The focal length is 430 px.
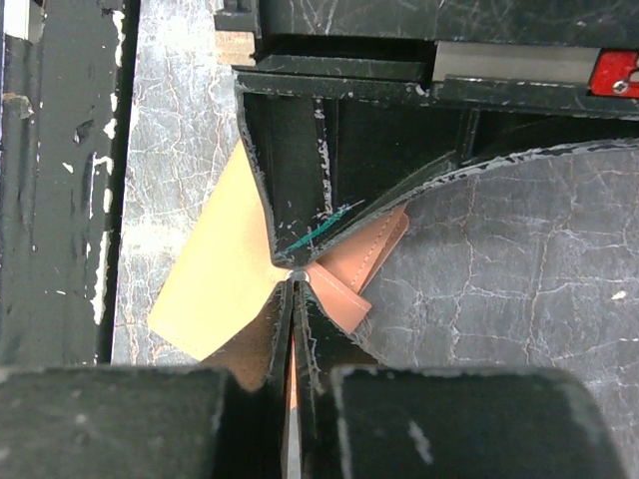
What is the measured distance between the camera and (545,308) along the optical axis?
0.19 meters

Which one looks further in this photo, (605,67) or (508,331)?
(508,331)

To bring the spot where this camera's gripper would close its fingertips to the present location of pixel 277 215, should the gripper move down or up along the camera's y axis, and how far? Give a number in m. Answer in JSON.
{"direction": "up", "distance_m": 0.026}

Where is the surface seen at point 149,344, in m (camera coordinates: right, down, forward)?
(-0.084, 0.052, 0.208)

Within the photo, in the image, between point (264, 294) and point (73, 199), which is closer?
point (264, 294)

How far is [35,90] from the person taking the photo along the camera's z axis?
198 millimetres

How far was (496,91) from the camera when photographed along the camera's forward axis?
8.9cm

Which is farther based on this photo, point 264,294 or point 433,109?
point 264,294

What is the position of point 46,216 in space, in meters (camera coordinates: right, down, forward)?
(-0.134, -0.012, 0.204)

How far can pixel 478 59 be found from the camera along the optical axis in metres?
0.09

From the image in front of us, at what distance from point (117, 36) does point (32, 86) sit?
49 millimetres

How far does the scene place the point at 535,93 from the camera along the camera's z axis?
3.43 inches

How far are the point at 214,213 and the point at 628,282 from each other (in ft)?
0.58

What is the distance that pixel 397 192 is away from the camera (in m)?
0.13

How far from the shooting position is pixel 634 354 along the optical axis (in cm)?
18.9

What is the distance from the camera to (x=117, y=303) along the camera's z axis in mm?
207

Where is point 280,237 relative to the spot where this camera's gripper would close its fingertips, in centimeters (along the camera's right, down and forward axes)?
(-0.5, -1.8, 0.8)

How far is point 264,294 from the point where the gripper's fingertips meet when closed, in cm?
3.3

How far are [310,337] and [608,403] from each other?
17.0cm

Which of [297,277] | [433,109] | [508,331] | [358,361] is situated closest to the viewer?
[358,361]

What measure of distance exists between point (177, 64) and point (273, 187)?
0.09 metres

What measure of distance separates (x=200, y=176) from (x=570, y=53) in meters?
0.15

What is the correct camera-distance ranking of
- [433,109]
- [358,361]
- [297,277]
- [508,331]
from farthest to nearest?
[508,331], [297,277], [433,109], [358,361]

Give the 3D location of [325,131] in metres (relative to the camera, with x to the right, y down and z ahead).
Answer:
(0.002, -0.031, 0.123)

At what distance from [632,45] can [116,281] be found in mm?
208

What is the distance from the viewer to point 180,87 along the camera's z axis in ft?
0.63

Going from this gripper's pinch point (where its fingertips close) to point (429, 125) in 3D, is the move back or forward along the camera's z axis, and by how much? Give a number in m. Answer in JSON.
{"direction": "back", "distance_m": 0.031}
